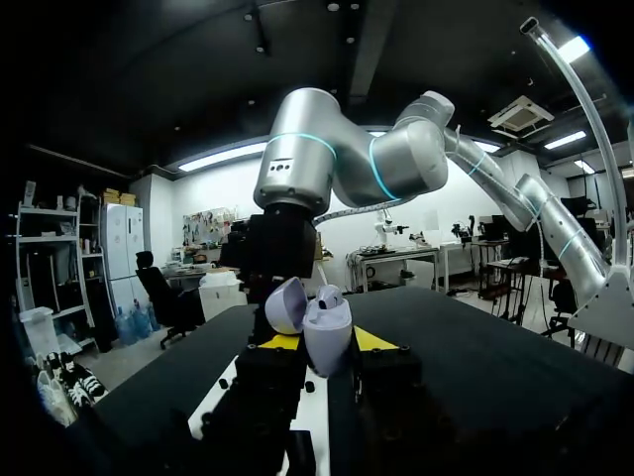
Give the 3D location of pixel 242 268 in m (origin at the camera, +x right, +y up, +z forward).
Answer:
(-0.099, -0.020, 0.216)

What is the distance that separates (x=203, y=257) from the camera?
296.1cm

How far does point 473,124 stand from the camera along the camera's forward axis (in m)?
2.69

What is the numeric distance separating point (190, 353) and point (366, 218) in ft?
9.54

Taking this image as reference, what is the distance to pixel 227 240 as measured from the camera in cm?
299.6

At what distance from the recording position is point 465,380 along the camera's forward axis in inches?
7.28

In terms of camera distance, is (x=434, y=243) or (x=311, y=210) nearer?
(x=311, y=210)

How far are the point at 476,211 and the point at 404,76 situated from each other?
254.4cm

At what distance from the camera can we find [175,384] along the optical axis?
0.20m

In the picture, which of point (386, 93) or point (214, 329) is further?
point (386, 93)

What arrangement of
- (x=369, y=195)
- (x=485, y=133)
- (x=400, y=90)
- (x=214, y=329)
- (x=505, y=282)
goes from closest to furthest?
(x=369, y=195)
(x=214, y=329)
(x=505, y=282)
(x=400, y=90)
(x=485, y=133)

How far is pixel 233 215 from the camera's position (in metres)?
3.02

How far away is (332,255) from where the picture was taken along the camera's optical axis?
288.6 cm

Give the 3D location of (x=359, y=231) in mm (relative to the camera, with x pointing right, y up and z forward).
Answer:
(400, 265, 3026)

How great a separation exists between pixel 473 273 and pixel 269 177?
365.6 centimetres

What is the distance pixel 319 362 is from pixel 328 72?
3.19 metres

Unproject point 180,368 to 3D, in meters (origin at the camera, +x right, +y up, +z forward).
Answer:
(-0.264, -0.207, 0.250)

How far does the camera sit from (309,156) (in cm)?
21.7

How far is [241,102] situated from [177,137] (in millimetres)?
1362

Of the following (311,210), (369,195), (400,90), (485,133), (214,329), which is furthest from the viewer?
(485,133)

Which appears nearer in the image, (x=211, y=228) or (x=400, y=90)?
(x=400, y=90)

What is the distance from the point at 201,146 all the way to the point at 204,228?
4.561 feet

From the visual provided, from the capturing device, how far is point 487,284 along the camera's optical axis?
7.056ft
